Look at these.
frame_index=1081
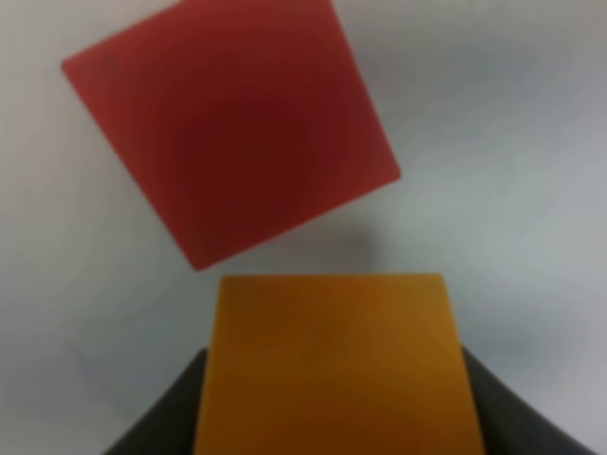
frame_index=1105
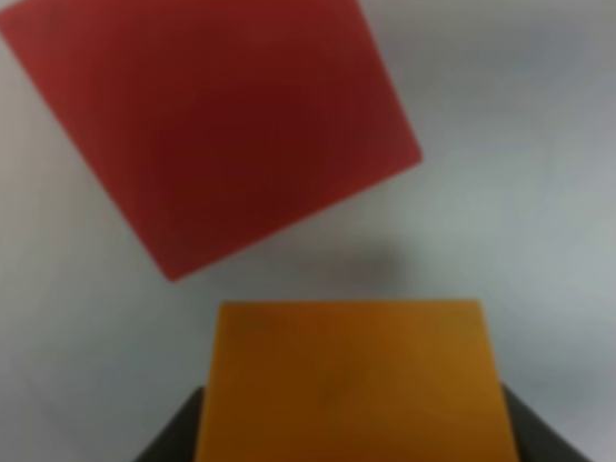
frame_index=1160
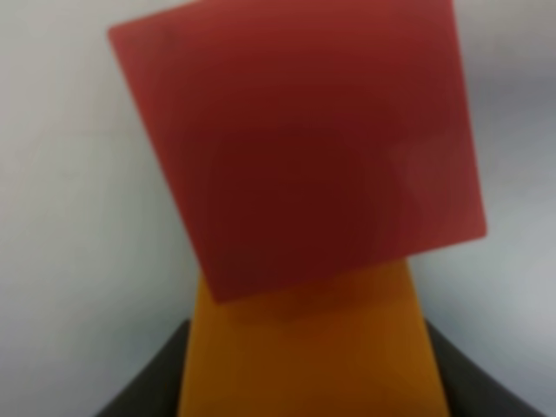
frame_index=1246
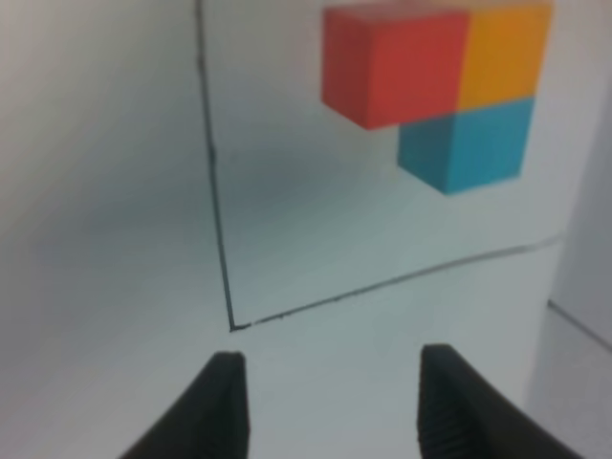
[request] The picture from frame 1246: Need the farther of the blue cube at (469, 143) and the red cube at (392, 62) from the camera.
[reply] blue cube
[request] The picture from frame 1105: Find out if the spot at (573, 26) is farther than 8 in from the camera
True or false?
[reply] False.
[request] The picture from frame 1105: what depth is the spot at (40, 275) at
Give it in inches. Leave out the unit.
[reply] 5.2
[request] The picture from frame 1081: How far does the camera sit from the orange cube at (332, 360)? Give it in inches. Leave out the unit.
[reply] 3.8
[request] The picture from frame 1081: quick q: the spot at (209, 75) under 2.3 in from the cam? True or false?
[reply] False.
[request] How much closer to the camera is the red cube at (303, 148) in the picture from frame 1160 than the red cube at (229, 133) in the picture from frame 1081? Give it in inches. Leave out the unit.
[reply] 0.9
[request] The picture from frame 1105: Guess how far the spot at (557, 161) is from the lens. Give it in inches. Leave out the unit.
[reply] 5.4
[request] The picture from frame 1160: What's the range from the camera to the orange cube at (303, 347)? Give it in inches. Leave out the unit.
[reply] 3.6
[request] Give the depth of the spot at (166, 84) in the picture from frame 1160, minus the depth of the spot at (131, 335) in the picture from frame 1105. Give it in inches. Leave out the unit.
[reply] -2.7
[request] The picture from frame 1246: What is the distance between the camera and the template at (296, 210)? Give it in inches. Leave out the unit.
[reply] 10.0
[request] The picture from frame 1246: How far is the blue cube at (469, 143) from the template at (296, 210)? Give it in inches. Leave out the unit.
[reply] 3.1
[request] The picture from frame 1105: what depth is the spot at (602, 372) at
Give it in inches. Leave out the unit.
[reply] 6.4
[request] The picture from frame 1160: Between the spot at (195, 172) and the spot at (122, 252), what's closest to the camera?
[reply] spot at (195, 172)
